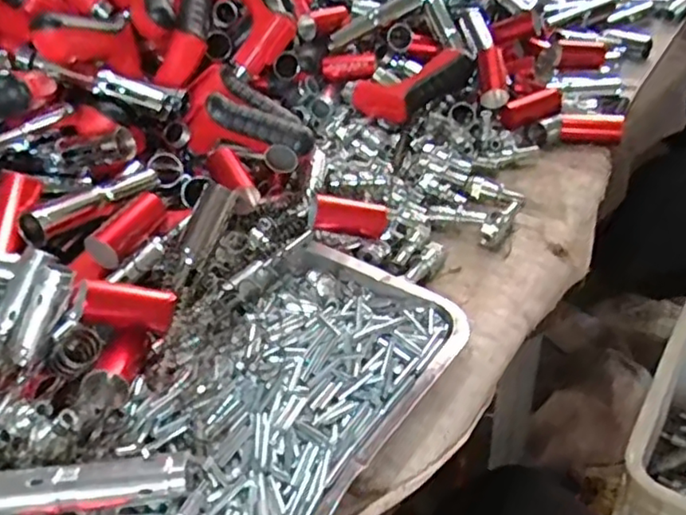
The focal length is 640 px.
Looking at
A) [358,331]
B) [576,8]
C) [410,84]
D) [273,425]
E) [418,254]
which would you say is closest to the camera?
[273,425]

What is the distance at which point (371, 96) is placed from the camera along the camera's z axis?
707 millimetres

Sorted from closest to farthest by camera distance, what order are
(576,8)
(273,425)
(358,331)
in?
(273,425)
(358,331)
(576,8)

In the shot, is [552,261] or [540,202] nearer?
[552,261]

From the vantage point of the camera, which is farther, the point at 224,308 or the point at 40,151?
the point at 40,151

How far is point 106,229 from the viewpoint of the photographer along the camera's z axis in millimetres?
466

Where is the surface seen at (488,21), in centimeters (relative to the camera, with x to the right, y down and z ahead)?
(17.5, -28.4, 76.9)

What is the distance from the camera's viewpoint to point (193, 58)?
0.637 m

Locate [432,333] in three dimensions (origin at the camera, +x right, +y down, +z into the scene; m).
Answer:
(0.064, 0.055, 0.456)

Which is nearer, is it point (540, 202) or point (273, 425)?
point (273, 425)

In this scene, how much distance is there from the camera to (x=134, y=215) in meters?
0.476

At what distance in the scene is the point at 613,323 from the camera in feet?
4.089

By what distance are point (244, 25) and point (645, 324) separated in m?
0.933

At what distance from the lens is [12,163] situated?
22.36 inches

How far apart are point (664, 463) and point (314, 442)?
83.0cm

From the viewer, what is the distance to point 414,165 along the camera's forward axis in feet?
2.106

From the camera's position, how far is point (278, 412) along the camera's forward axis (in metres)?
0.405

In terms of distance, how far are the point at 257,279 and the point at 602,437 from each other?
64.6cm

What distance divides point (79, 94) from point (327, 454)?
0.422 metres

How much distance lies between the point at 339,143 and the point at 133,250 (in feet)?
0.951

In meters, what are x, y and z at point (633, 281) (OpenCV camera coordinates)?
(0.537, 0.045, 1.172)

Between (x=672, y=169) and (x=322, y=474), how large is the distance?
2.672 ft

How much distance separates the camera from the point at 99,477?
14.09 inches
